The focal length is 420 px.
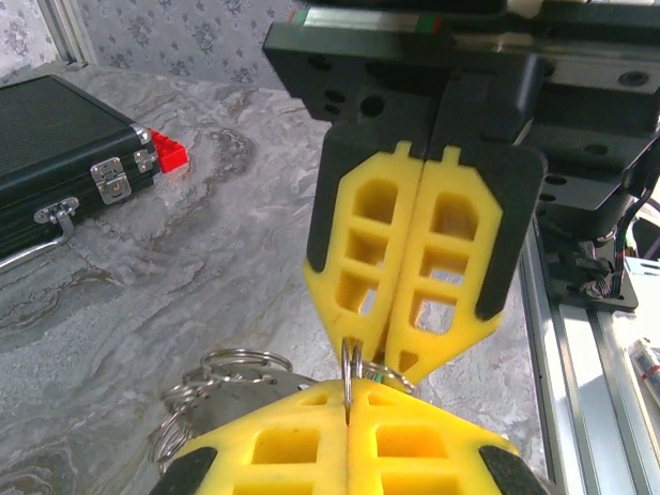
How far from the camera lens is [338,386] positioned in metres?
0.09

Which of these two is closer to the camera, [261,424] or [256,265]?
[261,424]

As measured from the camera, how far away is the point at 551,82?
10.2 cm

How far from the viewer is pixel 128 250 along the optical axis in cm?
37.3

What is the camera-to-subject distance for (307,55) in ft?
0.35

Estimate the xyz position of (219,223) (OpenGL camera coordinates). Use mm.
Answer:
(-105, 22, -402)

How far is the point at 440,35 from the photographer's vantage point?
9.8 cm

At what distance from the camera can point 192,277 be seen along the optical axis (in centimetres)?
35.3

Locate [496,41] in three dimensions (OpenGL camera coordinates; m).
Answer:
(0.039, 0.048, -0.097)

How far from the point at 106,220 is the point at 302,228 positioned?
18.6cm

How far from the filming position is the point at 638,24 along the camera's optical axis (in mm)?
85

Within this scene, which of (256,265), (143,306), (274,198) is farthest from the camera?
(274,198)

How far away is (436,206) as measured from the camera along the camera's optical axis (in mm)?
99

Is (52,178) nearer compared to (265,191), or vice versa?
(52,178)

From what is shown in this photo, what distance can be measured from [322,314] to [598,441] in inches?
9.99

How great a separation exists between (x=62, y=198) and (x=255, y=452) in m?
0.37

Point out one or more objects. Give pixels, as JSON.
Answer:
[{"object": "keyring", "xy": [221, 380]}]

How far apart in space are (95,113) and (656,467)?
0.53m
